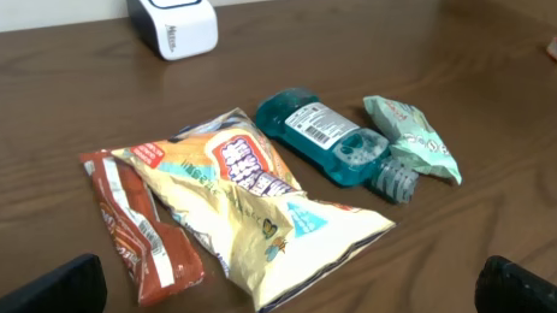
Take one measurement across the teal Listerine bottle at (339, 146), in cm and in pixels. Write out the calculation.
Real span ≈ 17.3 cm
Edge pixels: (264, 101), (412, 191)
Apparent span = √((412 − 264)² + (191 − 101)²) = 173 px
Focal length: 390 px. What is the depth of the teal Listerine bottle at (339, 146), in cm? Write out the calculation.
Distance = focal length × real span / apparent span = 390 × 17.3 / 173 = 39.0 cm
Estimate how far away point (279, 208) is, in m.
0.260
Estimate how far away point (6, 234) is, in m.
0.292
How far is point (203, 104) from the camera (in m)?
0.457
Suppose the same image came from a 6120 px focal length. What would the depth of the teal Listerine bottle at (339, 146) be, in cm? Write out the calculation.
Distance = focal length × real span / apparent span = 6120 × 17.3 / 173 = 612.0 cm
